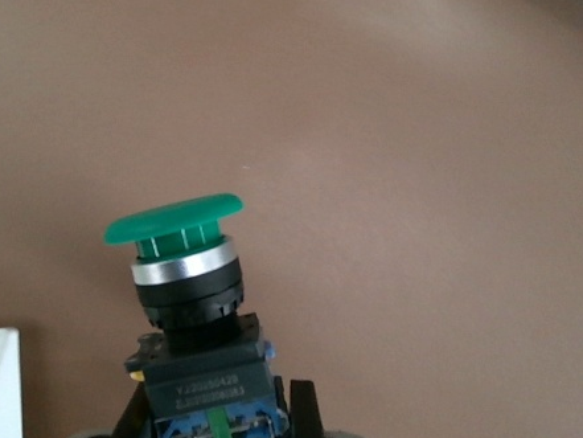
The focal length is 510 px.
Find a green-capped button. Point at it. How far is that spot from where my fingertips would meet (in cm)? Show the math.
Where the fingertips would meet: at (230, 410), depth ≈ 16.4 cm
Green-capped button: at (173, 229), depth ≈ 13.7 cm
Ahead = object depth − fingertip depth = 13.7 − 16.4 = -2.7 cm
Right of the fingertips ≈ -1.3 cm
Down from the fingertips ≈ -5.8 cm
Total distance = √(ahead² + right² + down²) = √((-2.7)² + (-1.3)² + (-5.8)²) = 6.5 cm
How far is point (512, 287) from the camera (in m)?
0.412
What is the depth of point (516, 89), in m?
0.417
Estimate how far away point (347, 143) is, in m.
0.417
